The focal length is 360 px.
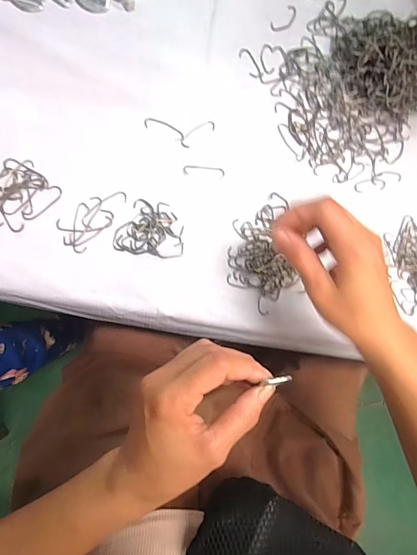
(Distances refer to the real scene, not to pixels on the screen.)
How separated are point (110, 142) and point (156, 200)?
7.4 centimetres

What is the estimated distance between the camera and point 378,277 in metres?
0.251

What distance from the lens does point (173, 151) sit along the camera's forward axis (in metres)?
0.365

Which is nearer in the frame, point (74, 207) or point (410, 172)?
point (74, 207)

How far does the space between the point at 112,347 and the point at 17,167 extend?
0.207m

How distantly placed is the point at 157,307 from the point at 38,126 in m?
0.212

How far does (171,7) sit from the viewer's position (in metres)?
0.380

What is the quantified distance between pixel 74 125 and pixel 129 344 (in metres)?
0.234

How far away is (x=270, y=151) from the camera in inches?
15.05

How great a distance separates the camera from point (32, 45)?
1.176 ft

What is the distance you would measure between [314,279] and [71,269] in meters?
0.221

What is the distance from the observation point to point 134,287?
34.3cm

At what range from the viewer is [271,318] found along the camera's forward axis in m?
0.363

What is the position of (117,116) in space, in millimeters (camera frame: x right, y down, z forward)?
(-92, -162, 362)

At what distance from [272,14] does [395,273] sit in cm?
31.2

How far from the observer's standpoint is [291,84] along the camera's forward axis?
0.394 meters

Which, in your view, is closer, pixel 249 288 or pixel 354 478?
pixel 249 288

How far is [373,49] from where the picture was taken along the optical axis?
0.378 meters

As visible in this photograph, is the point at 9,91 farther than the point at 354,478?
No

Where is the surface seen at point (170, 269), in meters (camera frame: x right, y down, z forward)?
(-0.037, -0.008, 0.352)

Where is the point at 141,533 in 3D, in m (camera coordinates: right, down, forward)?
(-0.055, 0.209, 0.289)
